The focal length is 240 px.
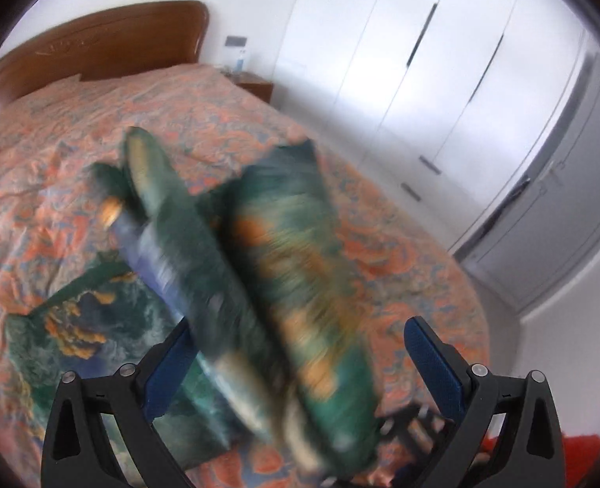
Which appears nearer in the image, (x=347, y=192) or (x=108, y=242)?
(x=108, y=242)

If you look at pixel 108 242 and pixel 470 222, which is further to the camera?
pixel 470 222

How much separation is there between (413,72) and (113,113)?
4.670 feet

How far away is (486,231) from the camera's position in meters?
1.499

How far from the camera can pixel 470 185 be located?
104.5 cm

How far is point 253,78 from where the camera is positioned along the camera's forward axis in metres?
1.511

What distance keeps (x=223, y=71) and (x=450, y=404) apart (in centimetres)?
201.1

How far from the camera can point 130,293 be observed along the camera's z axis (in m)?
0.243

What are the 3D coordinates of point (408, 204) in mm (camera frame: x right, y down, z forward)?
(684, -252, 1409)

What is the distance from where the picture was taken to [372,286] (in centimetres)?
43.5

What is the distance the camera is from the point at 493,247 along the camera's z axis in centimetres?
150.1

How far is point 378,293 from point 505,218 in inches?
65.70

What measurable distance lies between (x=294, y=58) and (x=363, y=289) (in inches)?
73.82

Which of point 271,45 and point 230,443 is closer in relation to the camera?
point 230,443

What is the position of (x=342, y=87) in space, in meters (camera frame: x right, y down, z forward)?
(0.284, -1.050, 1.372)

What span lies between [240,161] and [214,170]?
7.9 cm

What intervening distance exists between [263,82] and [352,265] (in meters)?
1.651

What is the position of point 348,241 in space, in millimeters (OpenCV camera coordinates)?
(98, -6, 490)

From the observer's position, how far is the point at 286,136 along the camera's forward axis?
665 millimetres

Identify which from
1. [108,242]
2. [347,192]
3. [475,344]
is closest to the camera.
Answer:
[108,242]

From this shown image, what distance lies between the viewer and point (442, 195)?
1198 millimetres

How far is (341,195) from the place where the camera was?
1.850 ft

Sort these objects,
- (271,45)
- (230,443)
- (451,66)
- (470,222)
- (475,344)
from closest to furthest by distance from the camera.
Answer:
1. (230,443)
2. (475,344)
3. (451,66)
4. (470,222)
5. (271,45)
